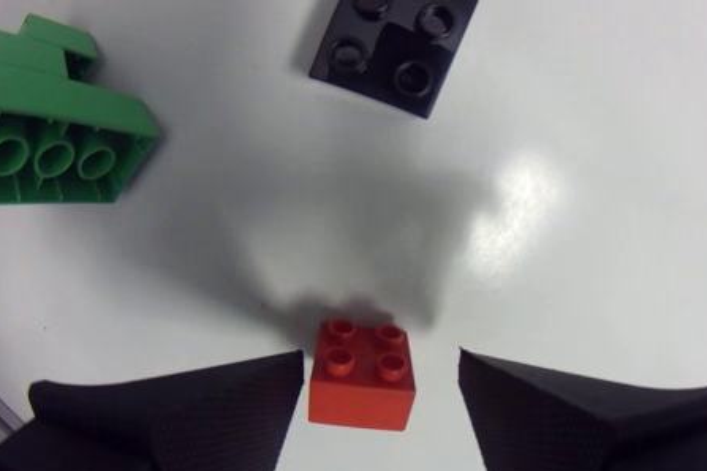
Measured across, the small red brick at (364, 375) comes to 3.0 centimetres.
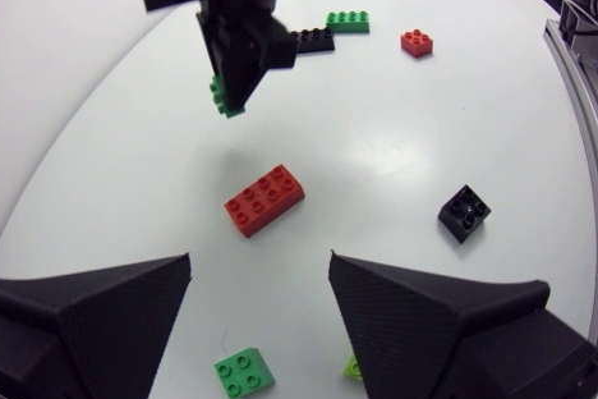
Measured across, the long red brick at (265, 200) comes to 3.7 centimetres.
